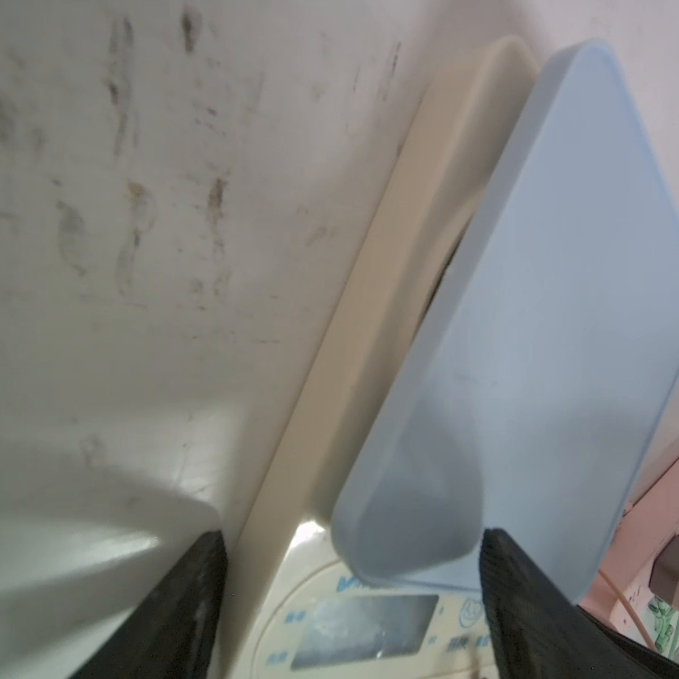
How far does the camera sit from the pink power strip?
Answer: Roughly 27.9 cm
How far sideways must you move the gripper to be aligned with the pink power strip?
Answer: 23.3 cm to the right
